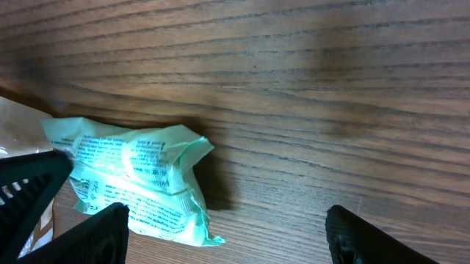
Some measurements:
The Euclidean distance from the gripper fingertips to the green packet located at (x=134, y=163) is 0.067 m.
